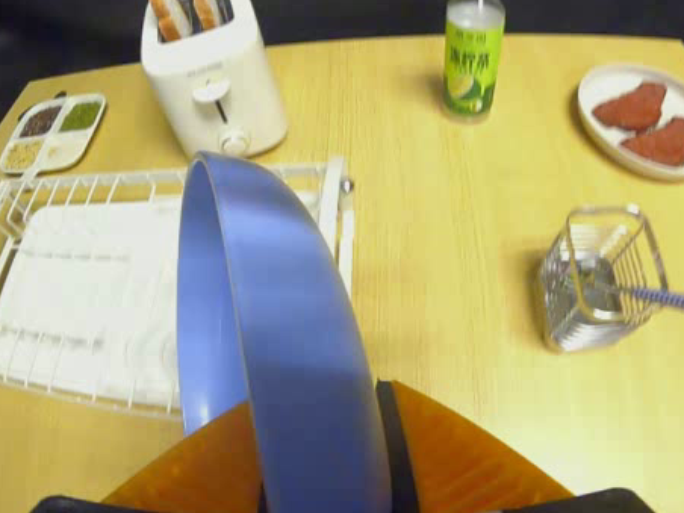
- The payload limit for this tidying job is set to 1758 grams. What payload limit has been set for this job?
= The payload limit is 1758 grams.
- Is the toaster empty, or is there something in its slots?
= There are slices of bread sticking out of the toaster's slots.
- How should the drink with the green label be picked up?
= Grip it gently around the middle and keep it upright so it isn't squeezed or spilled.
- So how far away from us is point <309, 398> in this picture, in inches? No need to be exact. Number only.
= 4
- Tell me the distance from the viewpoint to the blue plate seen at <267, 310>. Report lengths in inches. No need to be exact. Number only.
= 4
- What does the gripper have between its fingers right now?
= It is holding a blue plate or shallow dish on its edge between its orange fingers.
